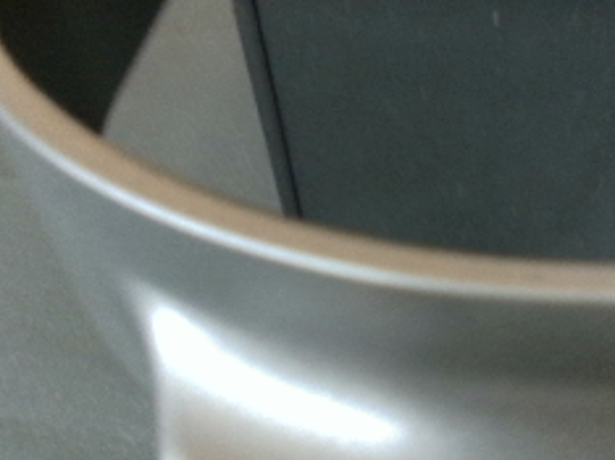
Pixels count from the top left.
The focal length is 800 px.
From the look of it, pixel 432,235 is 24 centimeters from the camera.
Given pixel 419,48 and pixel 140,151, the farther one from the lens is pixel 140,151.
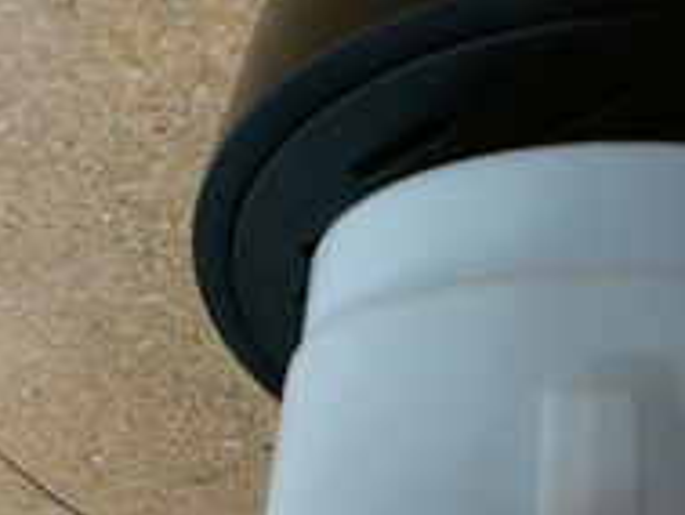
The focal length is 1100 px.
From the look of it, pixel 1,324 is 23 centimeters from the camera.
Given pixel 150,197 and pixel 244,190, the farther one from the lens is pixel 150,197.
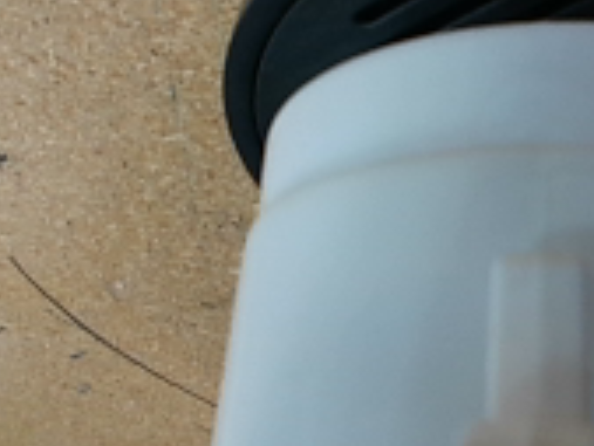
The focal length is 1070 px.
From the look of it, pixel 86,251 is 30 centimeters from the camera.
Given pixel 159,79 and pixel 170,409, the farther one from the lens is pixel 170,409.
